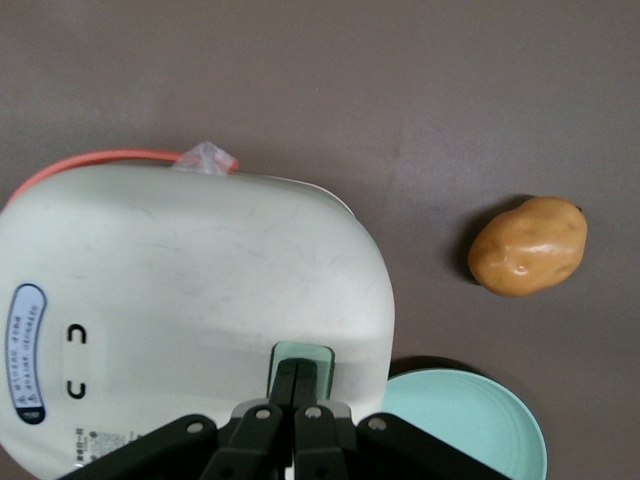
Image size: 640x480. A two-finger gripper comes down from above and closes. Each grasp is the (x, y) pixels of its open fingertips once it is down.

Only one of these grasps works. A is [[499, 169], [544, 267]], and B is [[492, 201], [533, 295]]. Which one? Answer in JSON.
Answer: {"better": "B", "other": "finger_hits_object"}

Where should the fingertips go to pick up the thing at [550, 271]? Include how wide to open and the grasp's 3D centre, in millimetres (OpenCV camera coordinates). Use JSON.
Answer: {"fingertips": [[503, 197], [541, 292]], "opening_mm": 85, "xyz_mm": [159, 4, 306]}

